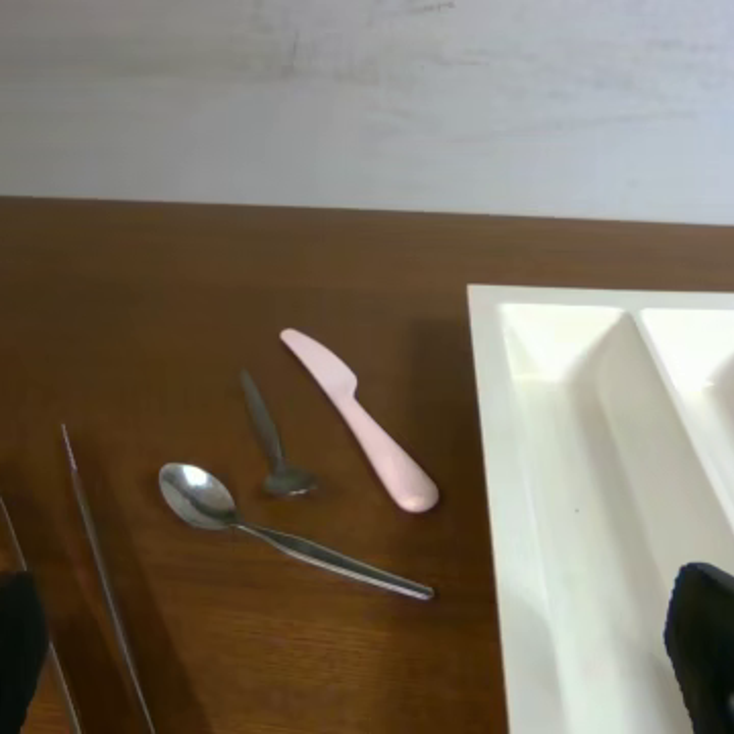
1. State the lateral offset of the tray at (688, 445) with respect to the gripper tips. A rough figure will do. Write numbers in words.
right by fourteen centimetres
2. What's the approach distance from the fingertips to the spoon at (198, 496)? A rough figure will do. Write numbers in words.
twenty centimetres
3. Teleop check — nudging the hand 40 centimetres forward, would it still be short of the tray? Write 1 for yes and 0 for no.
0
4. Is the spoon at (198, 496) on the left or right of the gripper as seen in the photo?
left
